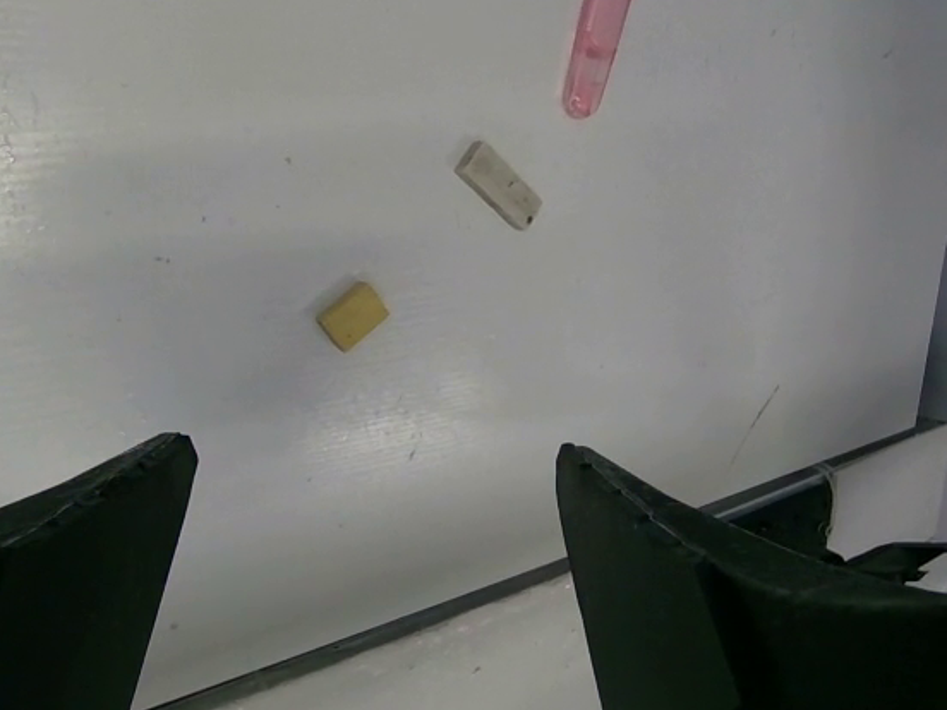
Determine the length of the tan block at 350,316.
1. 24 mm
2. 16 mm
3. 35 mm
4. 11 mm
3

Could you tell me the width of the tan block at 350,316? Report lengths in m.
0.024 m.

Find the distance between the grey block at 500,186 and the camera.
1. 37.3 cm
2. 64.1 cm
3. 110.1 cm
1

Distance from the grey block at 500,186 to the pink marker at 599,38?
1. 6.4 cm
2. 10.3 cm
2

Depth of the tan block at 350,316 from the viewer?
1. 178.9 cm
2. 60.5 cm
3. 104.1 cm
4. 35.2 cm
4

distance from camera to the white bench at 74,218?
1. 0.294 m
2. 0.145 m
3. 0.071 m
1

